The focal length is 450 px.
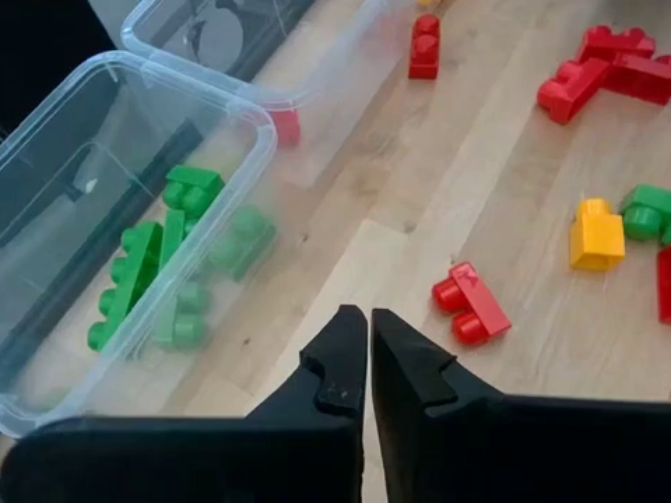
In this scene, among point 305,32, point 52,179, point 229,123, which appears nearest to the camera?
point 229,123

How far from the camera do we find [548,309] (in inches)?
15.21

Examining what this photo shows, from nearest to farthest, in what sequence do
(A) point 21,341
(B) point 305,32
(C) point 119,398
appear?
(C) point 119,398 < (A) point 21,341 < (B) point 305,32

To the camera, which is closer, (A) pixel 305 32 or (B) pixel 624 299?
(B) pixel 624 299

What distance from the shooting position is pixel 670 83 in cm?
43.9

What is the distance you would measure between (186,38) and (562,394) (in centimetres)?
44.8

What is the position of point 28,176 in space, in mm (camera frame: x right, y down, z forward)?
(-249, -61, 353)

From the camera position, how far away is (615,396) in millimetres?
354

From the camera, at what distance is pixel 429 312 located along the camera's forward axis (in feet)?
1.29

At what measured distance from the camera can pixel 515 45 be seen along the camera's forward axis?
51.3cm

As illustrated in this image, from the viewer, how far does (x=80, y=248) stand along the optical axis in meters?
0.43

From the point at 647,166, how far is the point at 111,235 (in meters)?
0.52

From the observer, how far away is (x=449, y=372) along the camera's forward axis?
7.0 cm

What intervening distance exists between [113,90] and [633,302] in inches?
18.45

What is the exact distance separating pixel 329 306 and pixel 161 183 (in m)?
0.22

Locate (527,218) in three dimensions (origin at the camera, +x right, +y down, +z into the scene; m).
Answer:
(0.176, -0.030, 0.423)

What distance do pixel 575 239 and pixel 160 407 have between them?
0.38 m

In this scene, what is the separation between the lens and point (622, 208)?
40.5 centimetres

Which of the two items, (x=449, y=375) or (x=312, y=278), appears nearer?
(x=449, y=375)

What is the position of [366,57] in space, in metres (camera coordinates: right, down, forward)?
(0.029, -0.179, 0.422)

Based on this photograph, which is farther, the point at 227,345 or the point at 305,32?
the point at 305,32

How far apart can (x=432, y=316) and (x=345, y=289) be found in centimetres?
7.9

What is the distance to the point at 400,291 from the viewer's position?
40.5 cm
